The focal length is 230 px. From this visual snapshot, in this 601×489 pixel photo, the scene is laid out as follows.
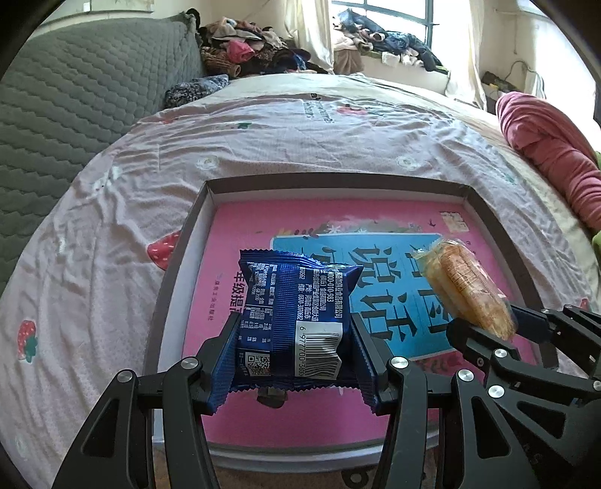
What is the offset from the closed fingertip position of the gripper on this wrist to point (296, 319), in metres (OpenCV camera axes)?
(0.000, -0.006, -0.026)

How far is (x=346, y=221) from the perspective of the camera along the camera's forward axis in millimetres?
215

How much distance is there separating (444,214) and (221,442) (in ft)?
0.96

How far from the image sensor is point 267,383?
3.90 inches

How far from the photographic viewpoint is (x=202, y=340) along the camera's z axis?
5.72 inches

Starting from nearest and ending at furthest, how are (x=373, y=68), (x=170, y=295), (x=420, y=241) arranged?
(x=170, y=295)
(x=420, y=241)
(x=373, y=68)

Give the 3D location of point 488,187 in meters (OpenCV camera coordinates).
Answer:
(0.299, -0.111, 0.259)

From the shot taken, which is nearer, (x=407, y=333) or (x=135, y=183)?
(x=407, y=333)

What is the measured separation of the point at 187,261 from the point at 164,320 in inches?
2.13

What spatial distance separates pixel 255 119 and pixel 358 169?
0.26 meters

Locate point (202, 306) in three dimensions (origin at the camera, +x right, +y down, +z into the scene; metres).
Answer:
(-0.071, 0.036, 0.163)

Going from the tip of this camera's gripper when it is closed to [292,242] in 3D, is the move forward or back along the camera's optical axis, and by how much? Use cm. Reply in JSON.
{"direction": "forward", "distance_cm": 7.0}

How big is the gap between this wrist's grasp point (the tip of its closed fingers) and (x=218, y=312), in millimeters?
65

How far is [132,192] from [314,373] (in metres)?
0.33

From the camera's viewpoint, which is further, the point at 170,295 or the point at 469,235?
the point at 469,235

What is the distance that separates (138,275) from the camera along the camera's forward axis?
183 millimetres

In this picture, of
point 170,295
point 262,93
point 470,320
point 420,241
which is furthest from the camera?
point 262,93

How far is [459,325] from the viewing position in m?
0.11

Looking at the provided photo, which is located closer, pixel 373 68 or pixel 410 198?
pixel 410 198

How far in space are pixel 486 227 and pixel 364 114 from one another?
364 millimetres

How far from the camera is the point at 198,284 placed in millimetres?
174

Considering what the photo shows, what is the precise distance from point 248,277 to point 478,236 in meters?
0.24

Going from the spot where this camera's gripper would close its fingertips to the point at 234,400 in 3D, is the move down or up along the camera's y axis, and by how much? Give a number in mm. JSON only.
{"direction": "down", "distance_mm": 54}

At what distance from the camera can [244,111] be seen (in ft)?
1.42

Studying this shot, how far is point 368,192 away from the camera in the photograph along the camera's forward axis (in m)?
0.23

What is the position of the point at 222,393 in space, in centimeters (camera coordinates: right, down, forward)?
(-2.9, 5.4, 7.7)

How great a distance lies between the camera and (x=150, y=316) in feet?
0.52
